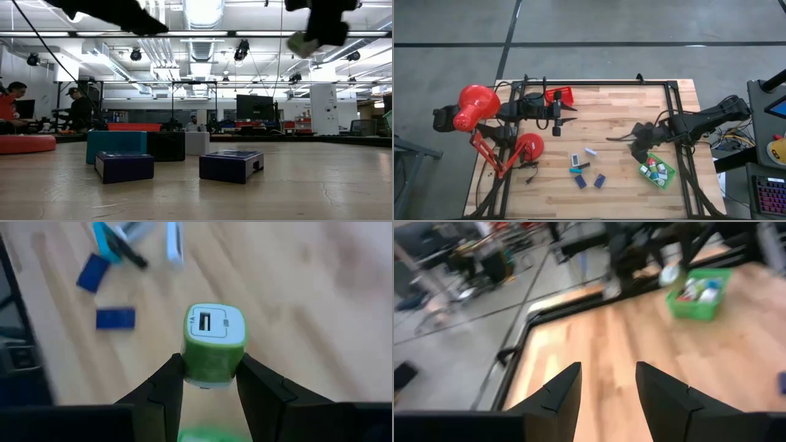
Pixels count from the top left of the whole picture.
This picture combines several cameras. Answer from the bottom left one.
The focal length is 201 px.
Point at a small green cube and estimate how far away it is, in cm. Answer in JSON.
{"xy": [213, 350], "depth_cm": 8.3}
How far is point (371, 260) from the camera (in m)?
0.238
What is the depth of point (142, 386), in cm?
7.0
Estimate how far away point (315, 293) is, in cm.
25.0
